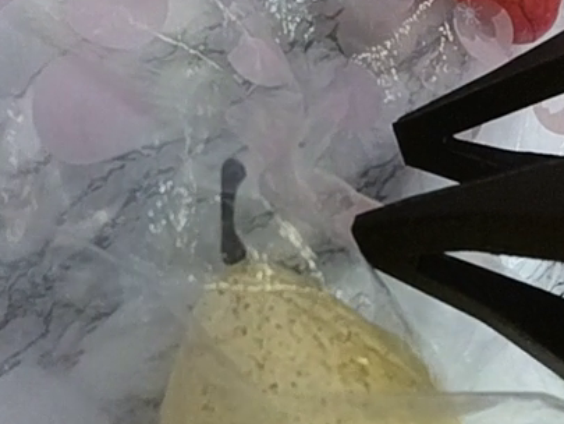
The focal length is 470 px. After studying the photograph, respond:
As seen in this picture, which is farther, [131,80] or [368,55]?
[368,55]

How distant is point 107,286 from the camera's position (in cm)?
11.6

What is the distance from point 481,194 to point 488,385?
111mm

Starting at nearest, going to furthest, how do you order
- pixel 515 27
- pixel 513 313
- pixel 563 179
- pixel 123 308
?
pixel 563 179 < pixel 513 313 < pixel 123 308 < pixel 515 27

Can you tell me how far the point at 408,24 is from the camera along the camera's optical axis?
0.158m

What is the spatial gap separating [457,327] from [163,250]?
10.1cm

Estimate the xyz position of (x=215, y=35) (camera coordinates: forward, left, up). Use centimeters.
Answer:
(13.2, 2.0, 5.2)

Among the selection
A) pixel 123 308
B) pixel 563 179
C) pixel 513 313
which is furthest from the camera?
pixel 123 308

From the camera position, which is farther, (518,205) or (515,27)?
(515,27)

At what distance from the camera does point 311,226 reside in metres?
0.137

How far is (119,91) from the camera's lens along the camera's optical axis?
0.398ft

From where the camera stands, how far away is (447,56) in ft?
0.536

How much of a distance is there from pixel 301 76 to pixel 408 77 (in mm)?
41

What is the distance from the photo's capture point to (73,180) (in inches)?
4.53

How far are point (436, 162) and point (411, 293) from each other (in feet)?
0.145

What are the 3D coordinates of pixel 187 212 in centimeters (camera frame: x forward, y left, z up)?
(12.5, 2.5, 0.0)

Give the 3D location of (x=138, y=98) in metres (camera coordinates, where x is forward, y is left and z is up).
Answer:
(0.123, 0.039, 0.031)

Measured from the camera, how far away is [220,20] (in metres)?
0.134

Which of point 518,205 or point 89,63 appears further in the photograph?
point 89,63

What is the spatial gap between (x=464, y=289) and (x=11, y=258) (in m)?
0.111

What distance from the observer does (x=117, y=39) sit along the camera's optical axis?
0.122 meters

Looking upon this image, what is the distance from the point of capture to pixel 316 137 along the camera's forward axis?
0.461ft

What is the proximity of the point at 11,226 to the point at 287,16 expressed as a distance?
0.102 metres
